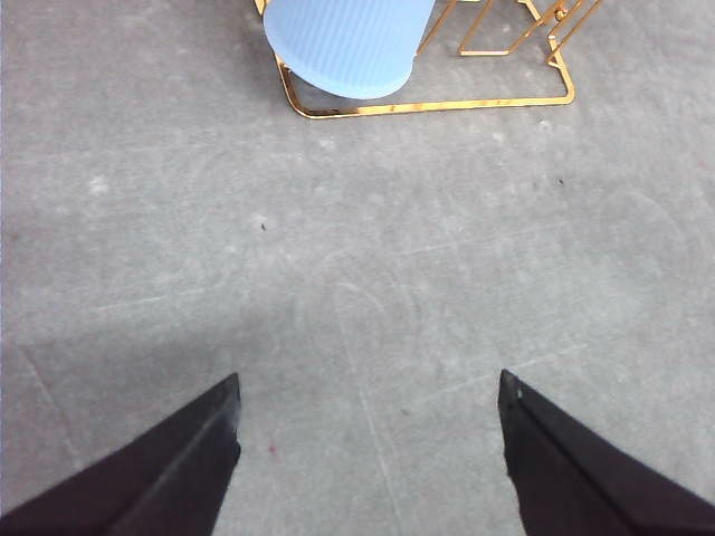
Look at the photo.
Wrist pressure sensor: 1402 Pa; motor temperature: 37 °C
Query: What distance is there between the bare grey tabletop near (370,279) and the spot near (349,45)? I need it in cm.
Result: 12.1cm
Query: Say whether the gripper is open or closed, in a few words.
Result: The gripper is open.
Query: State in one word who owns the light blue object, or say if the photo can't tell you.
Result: Unknown
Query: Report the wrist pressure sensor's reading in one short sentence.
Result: The wrist pressure sensor reads 1402 Pa.
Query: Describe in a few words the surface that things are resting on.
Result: A worn, scuffed grey surface
